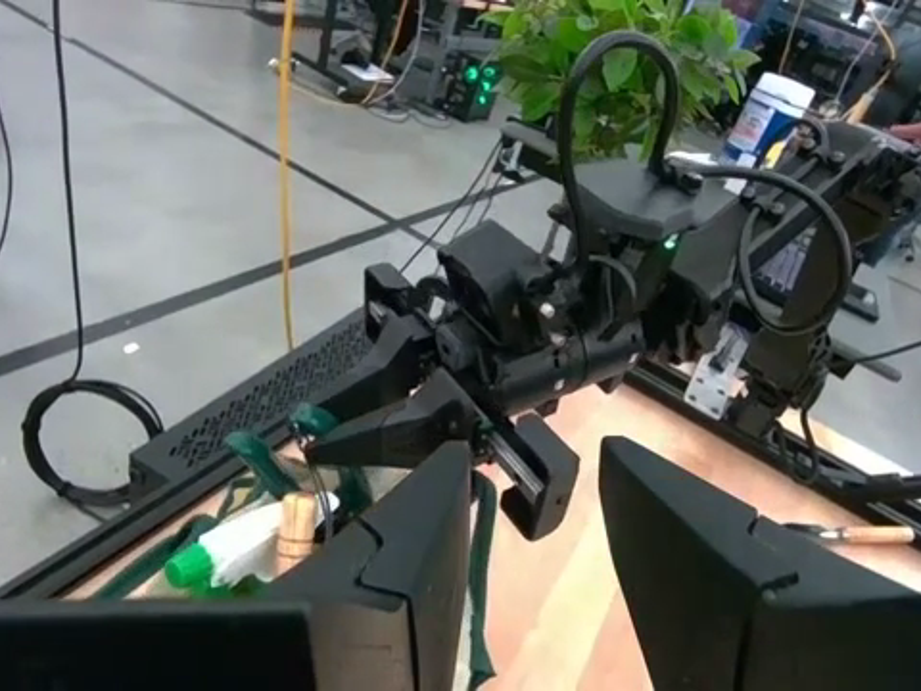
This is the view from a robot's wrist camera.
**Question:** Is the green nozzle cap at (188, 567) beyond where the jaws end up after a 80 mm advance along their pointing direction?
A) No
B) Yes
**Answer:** B) Yes

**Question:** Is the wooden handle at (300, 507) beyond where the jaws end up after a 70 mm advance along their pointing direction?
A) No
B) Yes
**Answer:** B) Yes

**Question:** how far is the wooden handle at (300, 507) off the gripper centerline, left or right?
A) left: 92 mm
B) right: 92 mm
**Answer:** A) left: 92 mm

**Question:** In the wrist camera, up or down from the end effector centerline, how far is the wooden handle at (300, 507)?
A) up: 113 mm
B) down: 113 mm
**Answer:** B) down: 113 mm

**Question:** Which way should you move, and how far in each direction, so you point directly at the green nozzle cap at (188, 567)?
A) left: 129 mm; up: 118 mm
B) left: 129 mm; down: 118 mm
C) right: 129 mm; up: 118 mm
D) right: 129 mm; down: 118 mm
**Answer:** B) left: 129 mm; down: 118 mm

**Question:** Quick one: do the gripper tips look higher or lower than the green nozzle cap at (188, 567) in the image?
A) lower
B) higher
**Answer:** B) higher

